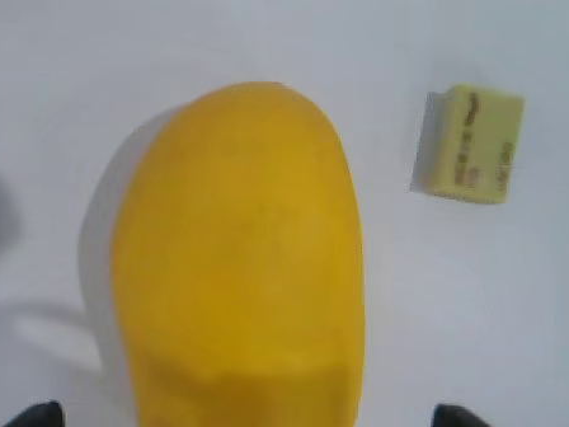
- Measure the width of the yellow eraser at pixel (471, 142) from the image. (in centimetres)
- 2.1 cm.
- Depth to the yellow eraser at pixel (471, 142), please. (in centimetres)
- 18.3 cm.
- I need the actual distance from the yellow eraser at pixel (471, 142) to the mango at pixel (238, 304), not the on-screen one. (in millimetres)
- 92 mm.
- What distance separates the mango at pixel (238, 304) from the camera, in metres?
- 0.142 m.
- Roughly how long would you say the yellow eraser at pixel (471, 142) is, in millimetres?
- 32 mm.
